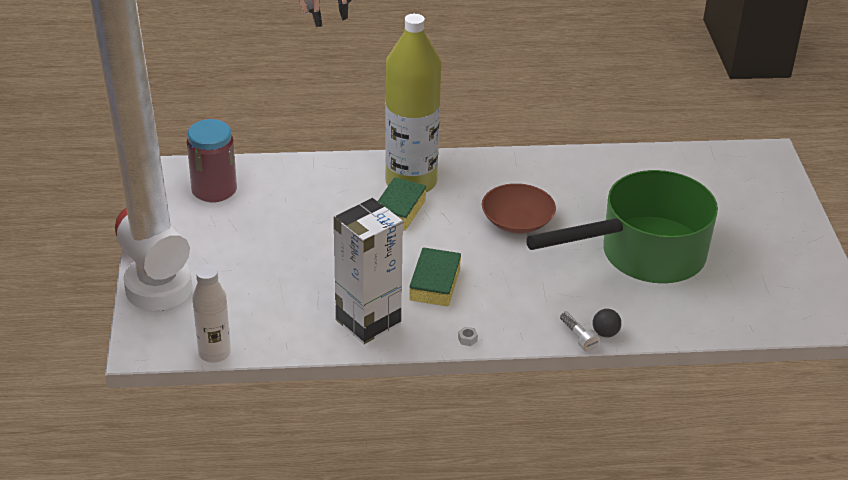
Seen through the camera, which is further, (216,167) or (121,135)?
(216,167)

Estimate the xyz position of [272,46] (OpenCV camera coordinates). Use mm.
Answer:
(-468, -598, 4374)

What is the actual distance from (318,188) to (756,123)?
2.103 m

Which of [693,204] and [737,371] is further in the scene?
[737,371]

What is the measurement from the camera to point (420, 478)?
119.64 inches

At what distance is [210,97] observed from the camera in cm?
414.9

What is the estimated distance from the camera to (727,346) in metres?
2.089

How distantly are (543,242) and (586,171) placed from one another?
370 millimetres

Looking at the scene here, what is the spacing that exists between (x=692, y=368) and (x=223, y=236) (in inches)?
57.31

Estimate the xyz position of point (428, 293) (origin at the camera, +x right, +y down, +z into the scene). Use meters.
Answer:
(0.007, 0.081, 2.131)

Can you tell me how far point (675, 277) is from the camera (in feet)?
7.186

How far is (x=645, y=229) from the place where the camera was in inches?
90.20

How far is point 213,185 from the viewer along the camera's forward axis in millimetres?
2297

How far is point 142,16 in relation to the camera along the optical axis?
14.747 ft

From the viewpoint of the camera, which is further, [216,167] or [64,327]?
[64,327]

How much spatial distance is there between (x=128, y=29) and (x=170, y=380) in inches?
20.30

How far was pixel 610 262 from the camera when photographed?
2231mm
